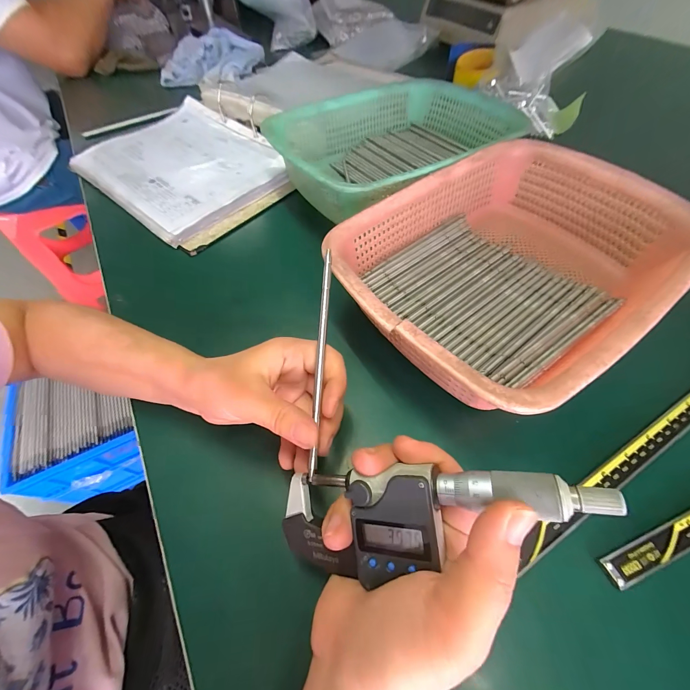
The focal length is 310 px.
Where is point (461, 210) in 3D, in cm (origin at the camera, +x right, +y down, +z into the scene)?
(13.5, -15.6, 35.6)

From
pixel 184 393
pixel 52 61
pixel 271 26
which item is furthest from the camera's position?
pixel 271 26

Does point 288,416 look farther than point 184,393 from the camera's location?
No

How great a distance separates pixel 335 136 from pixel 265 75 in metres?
0.312

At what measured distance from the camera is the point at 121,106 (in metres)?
0.690

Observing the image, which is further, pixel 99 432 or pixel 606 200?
pixel 99 432

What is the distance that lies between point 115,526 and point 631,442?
0.489 m

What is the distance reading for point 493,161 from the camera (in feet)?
1.097

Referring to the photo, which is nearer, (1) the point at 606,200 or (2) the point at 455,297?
(2) the point at 455,297

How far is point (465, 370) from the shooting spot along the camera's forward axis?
0.630 ft

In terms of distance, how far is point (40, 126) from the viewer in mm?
782

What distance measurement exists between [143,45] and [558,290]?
1.072 metres

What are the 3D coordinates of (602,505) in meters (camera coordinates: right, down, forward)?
(0.099, 0.062, 0.118)

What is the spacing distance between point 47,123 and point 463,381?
3.967ft

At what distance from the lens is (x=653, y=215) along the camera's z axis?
28.4cm

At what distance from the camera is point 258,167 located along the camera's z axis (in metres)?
0.443

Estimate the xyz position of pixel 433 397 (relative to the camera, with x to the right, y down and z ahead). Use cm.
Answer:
(7.6, 4.5, 26.1)

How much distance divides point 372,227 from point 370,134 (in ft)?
0.920

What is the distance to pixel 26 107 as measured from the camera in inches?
29.74

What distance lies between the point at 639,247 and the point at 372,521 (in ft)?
1.194

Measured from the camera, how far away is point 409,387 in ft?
0.880

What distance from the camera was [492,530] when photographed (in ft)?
0.375

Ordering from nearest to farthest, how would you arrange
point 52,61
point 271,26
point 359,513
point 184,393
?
point 359,513 < point 184,393 < point 52,61 < point 271,26
